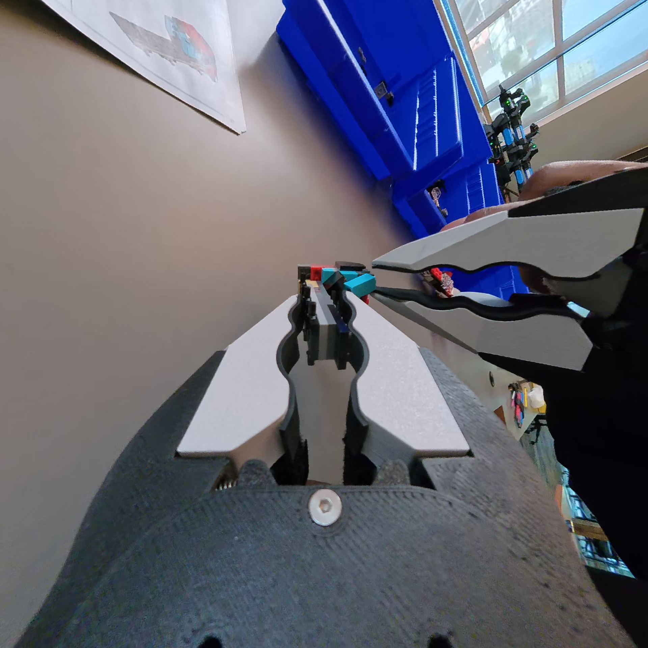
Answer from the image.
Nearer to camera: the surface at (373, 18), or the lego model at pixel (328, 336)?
lego model at pixel (328, 336)
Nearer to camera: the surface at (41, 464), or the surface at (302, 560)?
surface at (302, 560)
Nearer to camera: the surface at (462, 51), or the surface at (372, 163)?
surface at (372, 163)
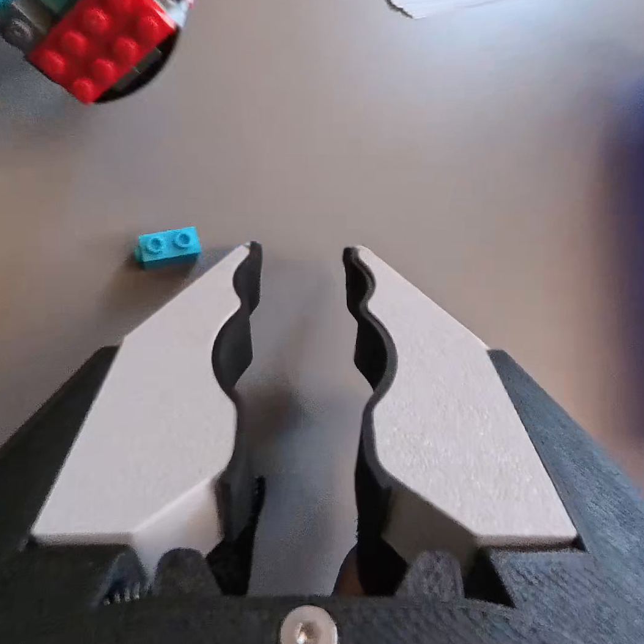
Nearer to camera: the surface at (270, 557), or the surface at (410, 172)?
surface at (270, 557)
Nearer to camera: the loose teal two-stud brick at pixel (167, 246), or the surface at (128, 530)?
surface at (128, 530)
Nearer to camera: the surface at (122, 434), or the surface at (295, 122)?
surface at (122, 434)
